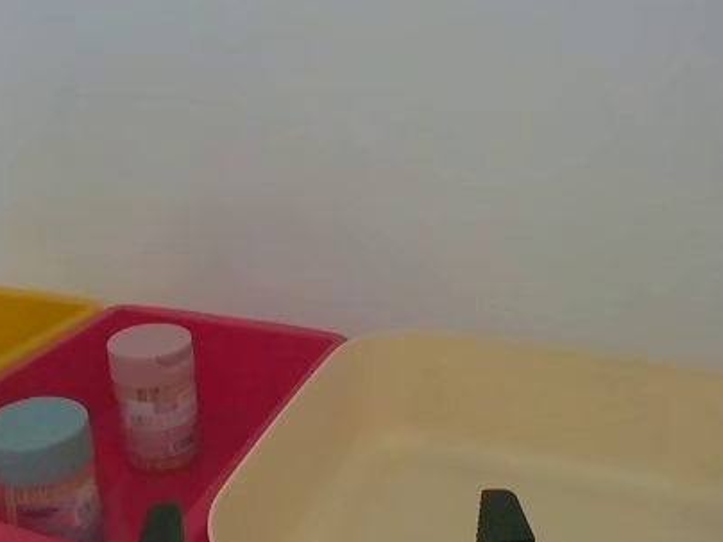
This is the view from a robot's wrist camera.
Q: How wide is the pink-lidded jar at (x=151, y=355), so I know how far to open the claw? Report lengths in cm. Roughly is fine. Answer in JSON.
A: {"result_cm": 4}
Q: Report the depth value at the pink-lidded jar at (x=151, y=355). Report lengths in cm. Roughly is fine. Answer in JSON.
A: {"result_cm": 40}
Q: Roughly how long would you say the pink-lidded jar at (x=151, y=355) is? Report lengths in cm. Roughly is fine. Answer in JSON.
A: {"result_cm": 9}
